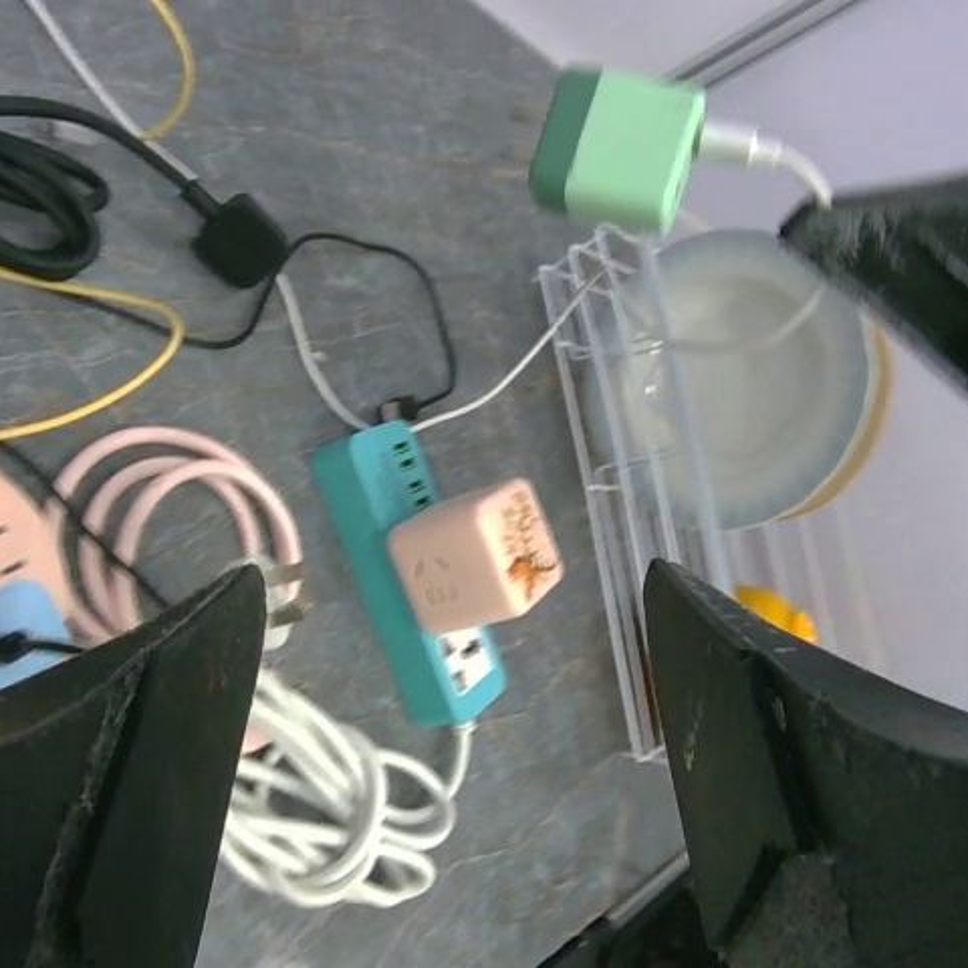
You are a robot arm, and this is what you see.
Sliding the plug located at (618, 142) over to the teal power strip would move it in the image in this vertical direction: down.
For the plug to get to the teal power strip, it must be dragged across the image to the left.
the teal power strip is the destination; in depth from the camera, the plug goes farther
